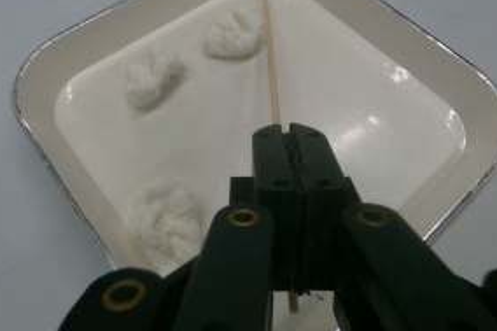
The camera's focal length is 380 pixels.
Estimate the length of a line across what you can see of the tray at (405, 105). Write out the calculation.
True span ≈ 17.7 cm
Edges: (22, 122), (485, 75)
Span in pixels = sqrt((485 - 22)^2 + (122 - 75)^2) = 465 px
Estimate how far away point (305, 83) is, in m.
0.17
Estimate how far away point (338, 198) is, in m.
0.08
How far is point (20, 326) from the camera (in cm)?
11.8
